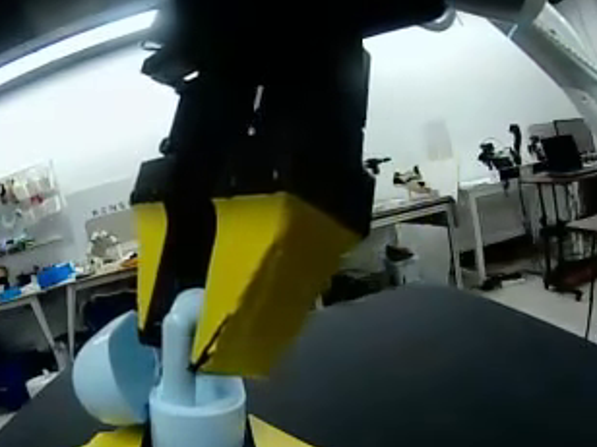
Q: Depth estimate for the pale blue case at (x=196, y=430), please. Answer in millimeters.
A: Around 76 mm
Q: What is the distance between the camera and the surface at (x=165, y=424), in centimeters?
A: Around 7.6 cm
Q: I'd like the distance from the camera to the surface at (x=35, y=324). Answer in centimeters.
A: Around 260.0 cm
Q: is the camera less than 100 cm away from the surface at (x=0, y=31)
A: No
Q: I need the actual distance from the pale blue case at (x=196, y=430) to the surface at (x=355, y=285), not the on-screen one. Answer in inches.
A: Around 108.3 in
